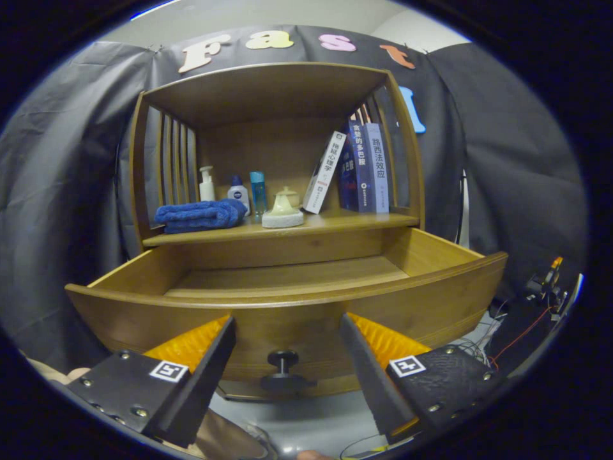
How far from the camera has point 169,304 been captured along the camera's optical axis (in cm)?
12.9

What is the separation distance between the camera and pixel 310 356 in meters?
0.149

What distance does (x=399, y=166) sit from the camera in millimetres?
427

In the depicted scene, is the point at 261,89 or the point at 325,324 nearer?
the point at 325,324

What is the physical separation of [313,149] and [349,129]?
0.706 ft

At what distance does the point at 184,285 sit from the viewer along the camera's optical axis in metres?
0.377

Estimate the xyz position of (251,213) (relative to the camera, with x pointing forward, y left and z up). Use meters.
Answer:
(0.638, 0.172, 0.060)

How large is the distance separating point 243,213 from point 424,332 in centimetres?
44.5

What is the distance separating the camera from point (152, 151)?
60.4 centimetres

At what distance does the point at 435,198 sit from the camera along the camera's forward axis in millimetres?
778

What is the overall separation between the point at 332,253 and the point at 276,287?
6.66 inches

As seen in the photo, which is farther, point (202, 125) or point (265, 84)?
point (202, 125)

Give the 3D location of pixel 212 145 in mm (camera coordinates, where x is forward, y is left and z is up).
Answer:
(608, 311, 334)

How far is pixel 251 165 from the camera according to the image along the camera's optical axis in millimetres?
641

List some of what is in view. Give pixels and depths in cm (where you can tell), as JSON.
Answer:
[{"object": "folded blue towel", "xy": [200, 214], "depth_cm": 36.0}, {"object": "small white bottle", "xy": [238, 190], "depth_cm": 58.1}, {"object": "drawer knob", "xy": [283, 361]}, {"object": "cabinet", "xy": [277, 159], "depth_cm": 64.7}, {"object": "white pump bottle", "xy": [206, 186], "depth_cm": 55.6}, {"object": "pale lidded dish", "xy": [293, 198]}]

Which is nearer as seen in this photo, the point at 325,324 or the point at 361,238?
the point at 325,324

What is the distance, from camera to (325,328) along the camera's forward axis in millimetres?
144

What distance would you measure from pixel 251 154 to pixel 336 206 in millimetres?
342
